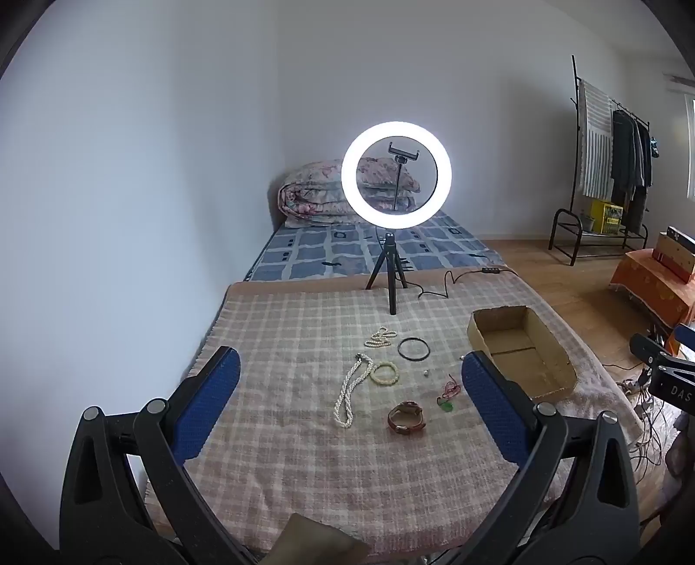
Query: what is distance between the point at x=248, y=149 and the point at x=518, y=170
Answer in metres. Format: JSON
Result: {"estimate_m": 1.96}
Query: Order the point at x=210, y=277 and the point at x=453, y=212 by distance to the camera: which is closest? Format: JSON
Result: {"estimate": "point at x=210, y=277"}
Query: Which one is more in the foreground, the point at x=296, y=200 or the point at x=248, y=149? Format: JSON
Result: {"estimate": "point at x=248, y=149"}
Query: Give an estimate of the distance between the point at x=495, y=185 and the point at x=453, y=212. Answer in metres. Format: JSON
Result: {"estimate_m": 0.43}
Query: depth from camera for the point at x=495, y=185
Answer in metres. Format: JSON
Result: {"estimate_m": 1.80}
